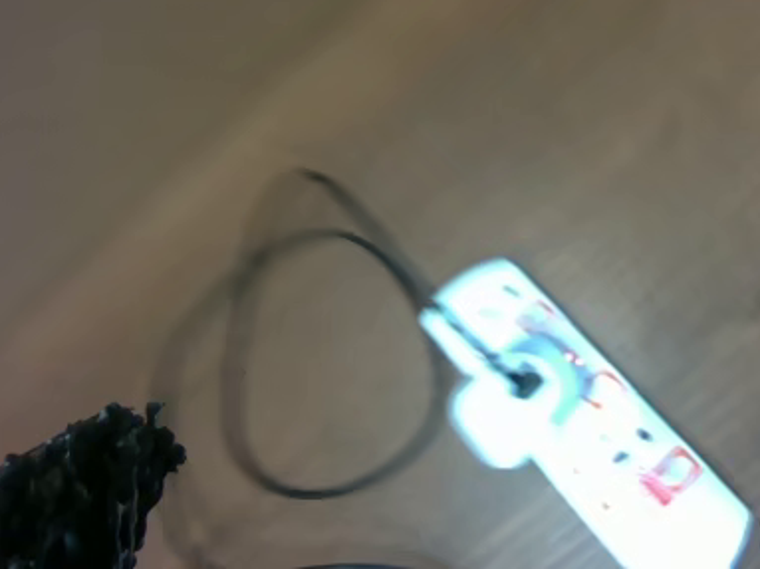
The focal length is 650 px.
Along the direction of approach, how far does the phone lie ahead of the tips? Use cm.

16.0 cm

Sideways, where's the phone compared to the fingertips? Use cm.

9.7 cm right

